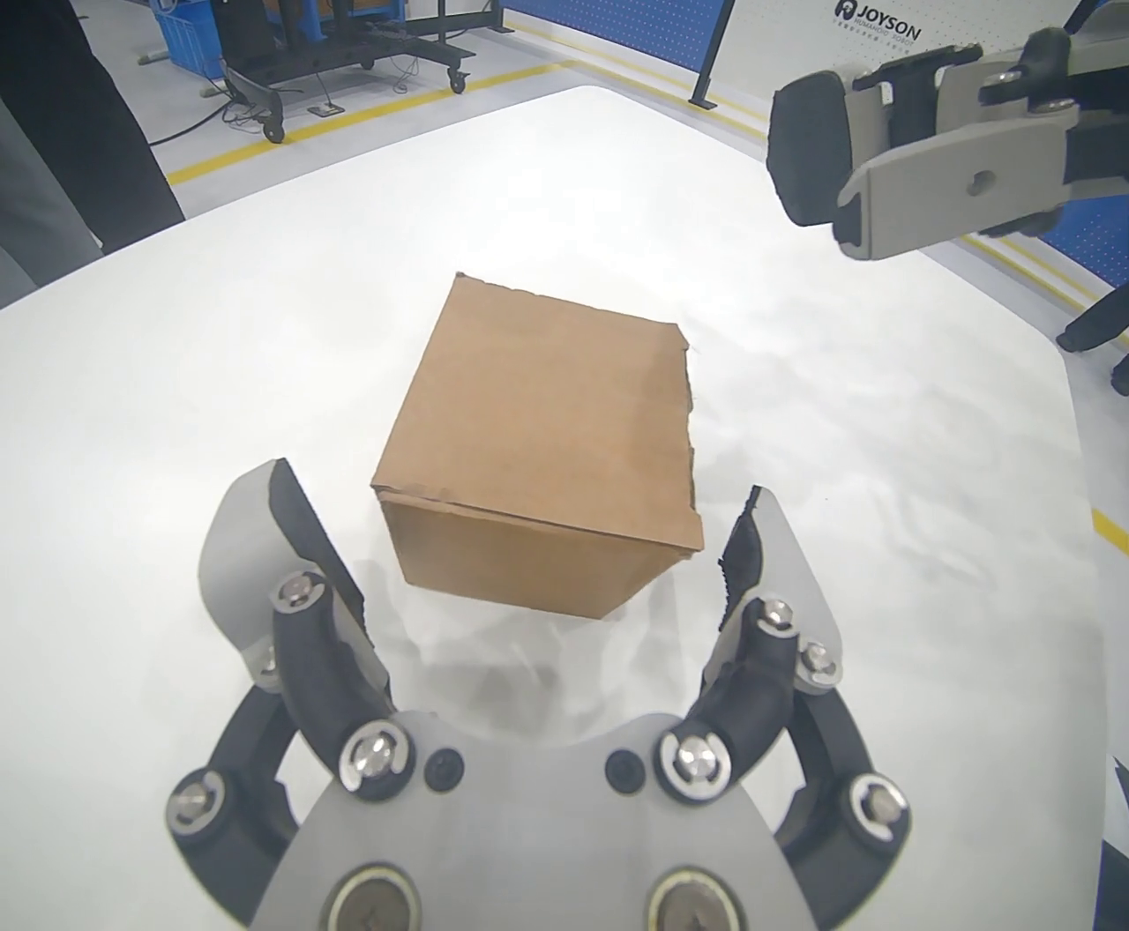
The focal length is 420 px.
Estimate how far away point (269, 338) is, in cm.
21.0
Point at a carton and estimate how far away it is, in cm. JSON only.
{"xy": [538, 439], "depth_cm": 10.8}
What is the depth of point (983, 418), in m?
0.288
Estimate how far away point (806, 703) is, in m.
0.074
